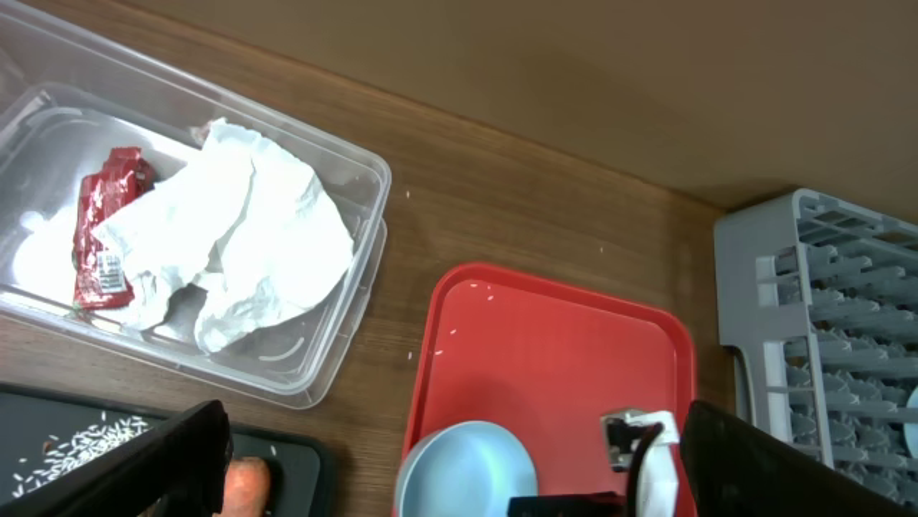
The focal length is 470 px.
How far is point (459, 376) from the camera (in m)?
0.432
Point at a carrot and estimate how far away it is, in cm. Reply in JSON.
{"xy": [247, 487], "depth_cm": 32.7}
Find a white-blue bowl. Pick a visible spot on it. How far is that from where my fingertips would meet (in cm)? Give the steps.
Where the fingertips would meet: pixel (454, 424), depth ≈ 9.5 cm
White-blue bowl: pixel (466, 471), depth ≈ 39.8 cm
Forward = object depth − fingertip depth = 39.8 − 9.5 = 30.3 cm
Right of the fingertips ≈ 0.7 cm
Down from the fingertips ≈ 14.8 cm
Total distance = √(forward² + right² + down²) = √(30.3² + 0.7² + 14.8²) = 33.7 cm
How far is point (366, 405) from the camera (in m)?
0.404
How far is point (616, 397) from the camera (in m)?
0.474
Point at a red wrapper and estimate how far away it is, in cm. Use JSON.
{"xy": [116, 185], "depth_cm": 36.2}
